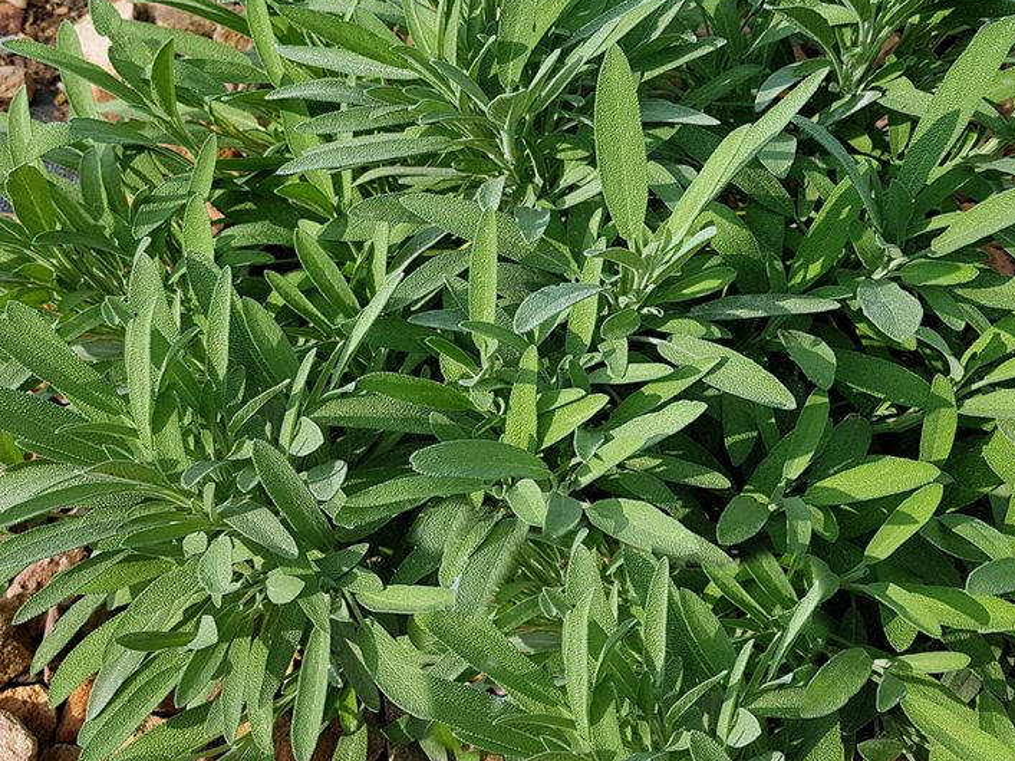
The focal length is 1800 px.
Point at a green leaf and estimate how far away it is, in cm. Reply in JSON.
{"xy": [620, 145], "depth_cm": 58.3}
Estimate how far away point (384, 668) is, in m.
0.61
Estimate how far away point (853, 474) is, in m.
0.60
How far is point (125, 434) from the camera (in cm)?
58.2
